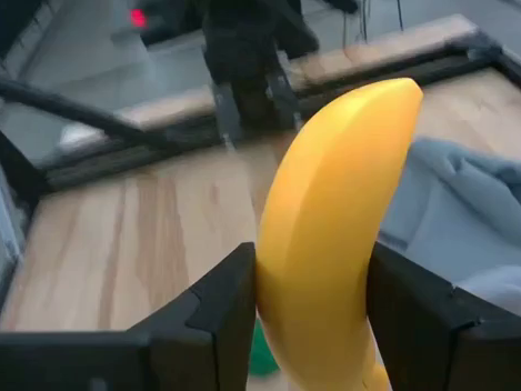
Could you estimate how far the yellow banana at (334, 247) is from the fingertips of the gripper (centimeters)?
2.2 cm.

